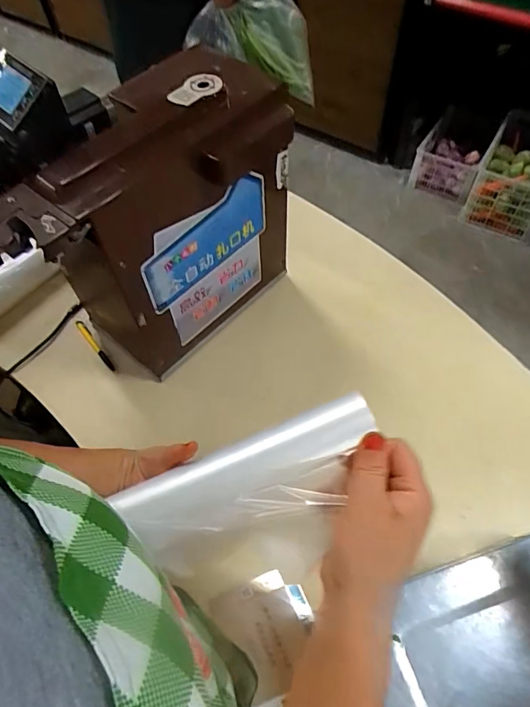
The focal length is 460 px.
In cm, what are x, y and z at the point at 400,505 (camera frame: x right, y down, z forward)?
(9.0, 10.1, 29.6)

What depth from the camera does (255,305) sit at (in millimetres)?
842

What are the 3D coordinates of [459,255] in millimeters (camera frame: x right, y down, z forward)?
(764, -377, 1859)

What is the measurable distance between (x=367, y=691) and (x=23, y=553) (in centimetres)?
22.0

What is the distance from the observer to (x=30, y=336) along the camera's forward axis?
0.84 meters

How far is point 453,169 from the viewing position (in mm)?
1834

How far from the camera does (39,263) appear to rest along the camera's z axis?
2.774 feet

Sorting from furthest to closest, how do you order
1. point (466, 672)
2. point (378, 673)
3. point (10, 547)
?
point (466, 672)
point (378, 673)
point (10, 547)

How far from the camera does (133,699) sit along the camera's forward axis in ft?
0.61

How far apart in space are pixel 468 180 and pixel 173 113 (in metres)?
1.55

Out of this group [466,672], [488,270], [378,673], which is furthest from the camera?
[488,270]

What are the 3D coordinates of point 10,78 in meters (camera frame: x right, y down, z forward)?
(-0.283, -0.303, 0.533)

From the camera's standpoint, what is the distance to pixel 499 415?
708 mm

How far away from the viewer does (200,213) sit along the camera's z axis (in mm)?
610

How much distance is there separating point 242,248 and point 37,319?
41.2cm

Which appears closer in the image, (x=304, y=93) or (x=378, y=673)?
(x=378, y=673)

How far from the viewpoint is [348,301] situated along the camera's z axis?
2.893 feet

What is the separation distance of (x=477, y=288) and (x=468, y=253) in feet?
0.90

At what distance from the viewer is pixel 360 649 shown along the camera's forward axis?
0.901 ft

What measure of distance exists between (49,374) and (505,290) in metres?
1.50

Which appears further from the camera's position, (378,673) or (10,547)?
(378,673)

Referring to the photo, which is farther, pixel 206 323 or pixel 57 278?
pixel 57 278

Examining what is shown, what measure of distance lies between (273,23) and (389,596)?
1212mm
